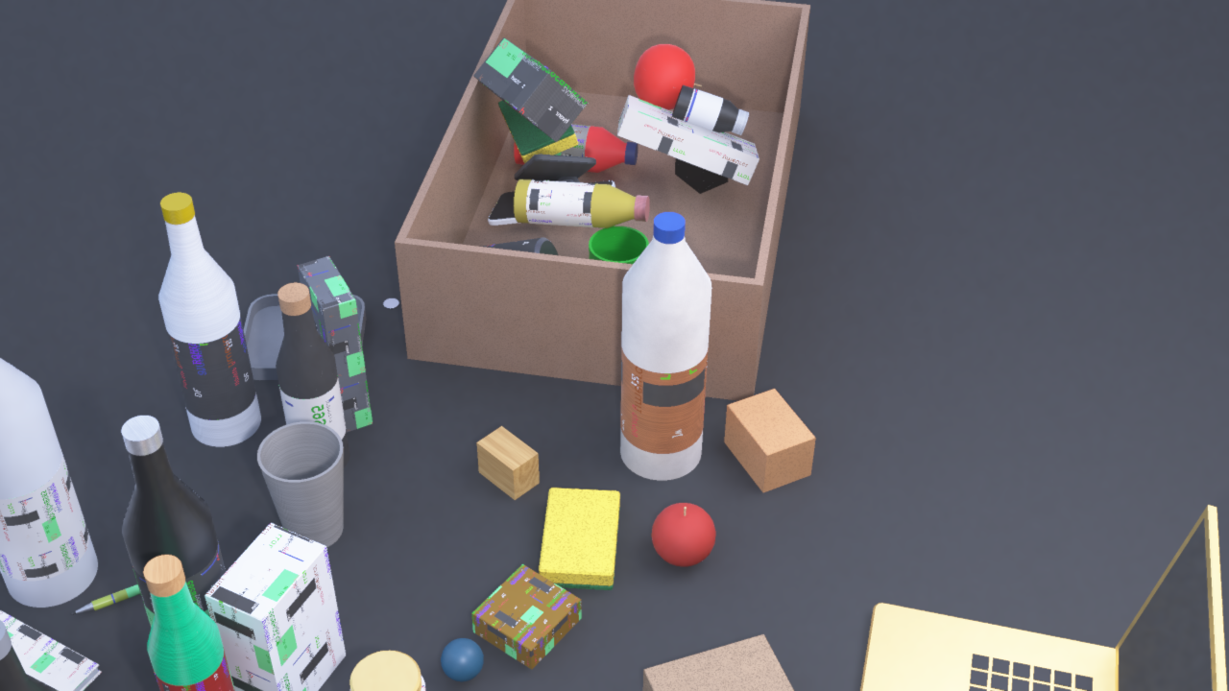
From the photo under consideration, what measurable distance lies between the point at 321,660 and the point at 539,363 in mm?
462

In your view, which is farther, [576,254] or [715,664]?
[576,254]

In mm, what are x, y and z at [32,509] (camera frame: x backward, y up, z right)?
(-1419, -151, -537)

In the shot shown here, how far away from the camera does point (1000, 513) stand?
1.603 metres

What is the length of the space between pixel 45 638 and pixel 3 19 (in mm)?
1241

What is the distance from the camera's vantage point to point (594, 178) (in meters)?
2.040

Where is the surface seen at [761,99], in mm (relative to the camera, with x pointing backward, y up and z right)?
(-2152, 345, 206)

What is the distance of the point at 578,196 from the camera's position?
5.851ft

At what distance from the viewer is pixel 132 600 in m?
1.511

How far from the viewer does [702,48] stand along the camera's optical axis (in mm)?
2116

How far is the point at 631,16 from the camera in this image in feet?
6.900

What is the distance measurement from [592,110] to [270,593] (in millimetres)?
1039

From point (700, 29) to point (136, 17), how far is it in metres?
0.889

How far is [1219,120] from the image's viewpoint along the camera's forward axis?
2.159 m

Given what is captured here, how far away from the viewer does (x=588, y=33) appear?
2132mm

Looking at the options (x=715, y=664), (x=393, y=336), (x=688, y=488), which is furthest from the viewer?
(x=393, y=336)

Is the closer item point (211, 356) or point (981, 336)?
point (211, 356)
